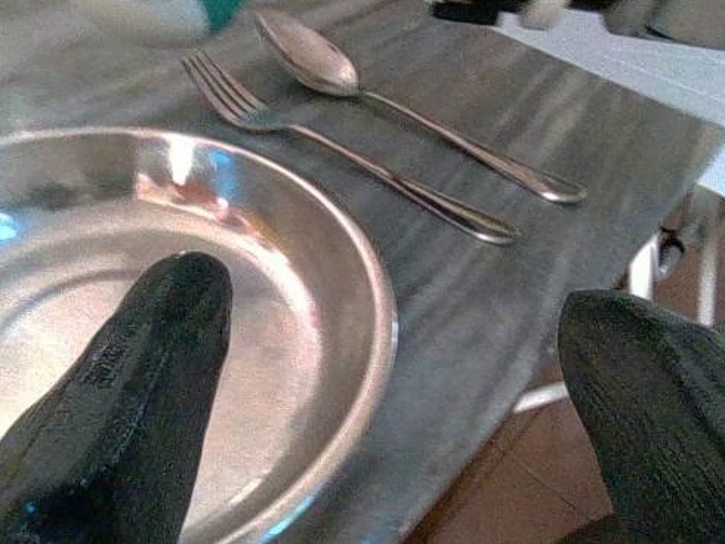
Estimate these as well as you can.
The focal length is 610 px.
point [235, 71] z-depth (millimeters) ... 313
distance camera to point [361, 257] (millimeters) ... 191
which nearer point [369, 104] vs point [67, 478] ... point [67, 478]
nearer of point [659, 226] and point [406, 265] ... point [406, 265]
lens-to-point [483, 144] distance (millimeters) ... 302
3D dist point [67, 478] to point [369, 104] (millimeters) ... 278
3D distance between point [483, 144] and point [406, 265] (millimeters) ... 106
